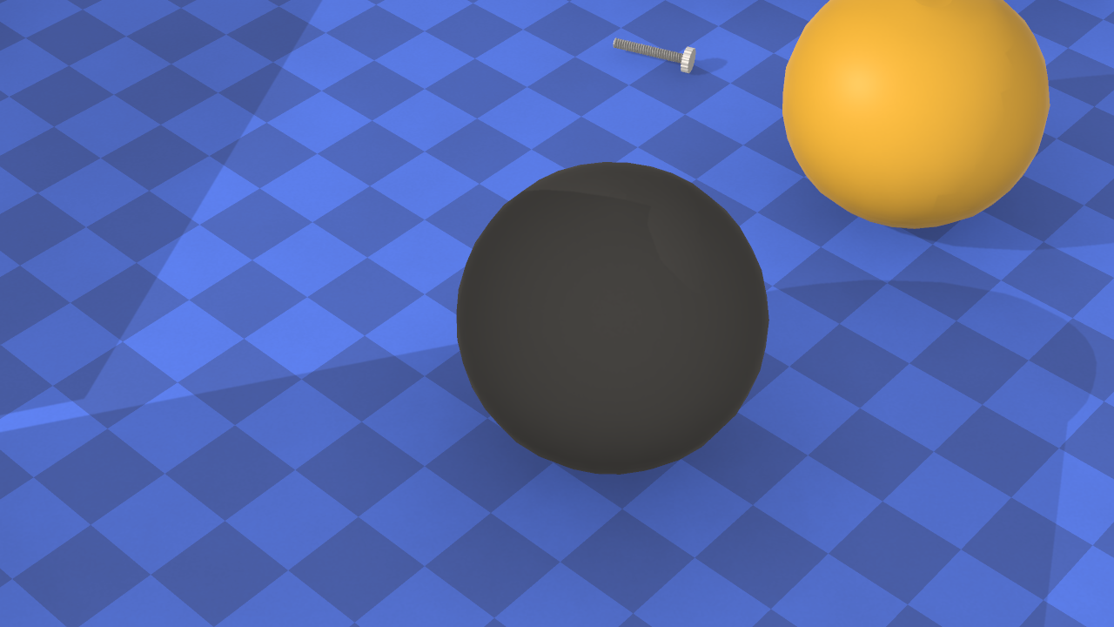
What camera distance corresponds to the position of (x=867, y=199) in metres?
0.449

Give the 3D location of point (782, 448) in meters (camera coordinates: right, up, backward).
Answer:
(0.051, -0.030, -0.415)

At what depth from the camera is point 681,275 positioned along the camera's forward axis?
36.7cm

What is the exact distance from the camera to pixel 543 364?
368mm

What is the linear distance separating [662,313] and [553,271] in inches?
0.91

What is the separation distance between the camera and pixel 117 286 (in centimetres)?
45.2

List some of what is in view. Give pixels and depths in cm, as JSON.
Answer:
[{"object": "ball", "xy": [612, 318], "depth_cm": 36.4}]

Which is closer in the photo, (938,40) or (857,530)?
(857,530)

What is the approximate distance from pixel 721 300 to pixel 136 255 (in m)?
0.164

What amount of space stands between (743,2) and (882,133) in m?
0.126

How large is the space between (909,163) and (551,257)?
111 mm

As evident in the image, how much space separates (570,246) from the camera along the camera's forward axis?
368 millimetres

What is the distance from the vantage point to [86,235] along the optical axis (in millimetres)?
466

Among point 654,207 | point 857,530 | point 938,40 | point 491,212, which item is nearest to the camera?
point 654,207

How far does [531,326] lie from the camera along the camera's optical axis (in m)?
0.368

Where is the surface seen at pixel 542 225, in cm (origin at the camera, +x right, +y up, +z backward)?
(-0.3, 1.8, -37.3)

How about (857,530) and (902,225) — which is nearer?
(857,530)

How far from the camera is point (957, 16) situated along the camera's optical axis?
438 millimetres
